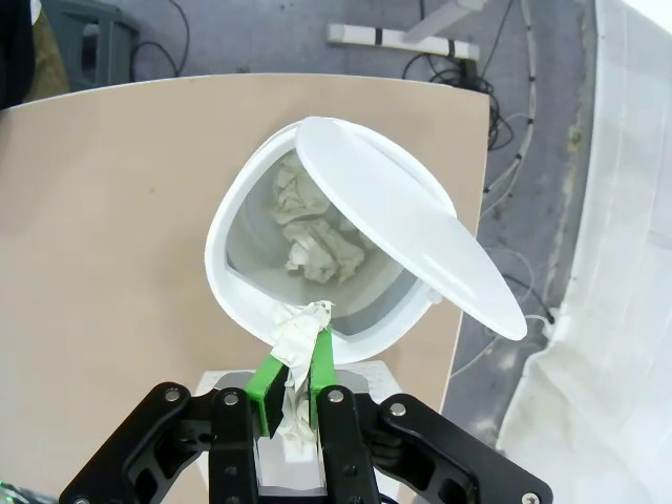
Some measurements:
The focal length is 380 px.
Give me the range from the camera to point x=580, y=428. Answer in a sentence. Point x=580, y=428 sits about 120.4 centimetres away.
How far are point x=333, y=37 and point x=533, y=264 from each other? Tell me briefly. Just about 114.0 centimetres.
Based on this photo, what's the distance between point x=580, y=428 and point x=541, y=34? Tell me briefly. approx 152.9 centimetres
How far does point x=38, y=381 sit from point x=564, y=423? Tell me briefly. 170.8 centimetres or so.
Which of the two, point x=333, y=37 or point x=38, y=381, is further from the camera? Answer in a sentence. My answer is point x=333, y=37.
